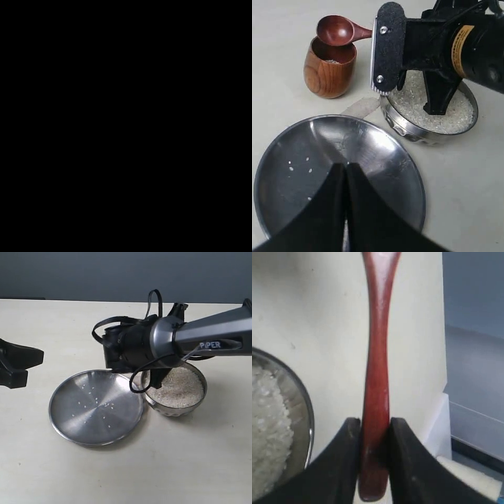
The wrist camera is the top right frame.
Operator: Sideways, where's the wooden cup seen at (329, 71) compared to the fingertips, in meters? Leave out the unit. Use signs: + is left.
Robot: 0.019
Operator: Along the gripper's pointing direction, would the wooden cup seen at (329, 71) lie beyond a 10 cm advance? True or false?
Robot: True
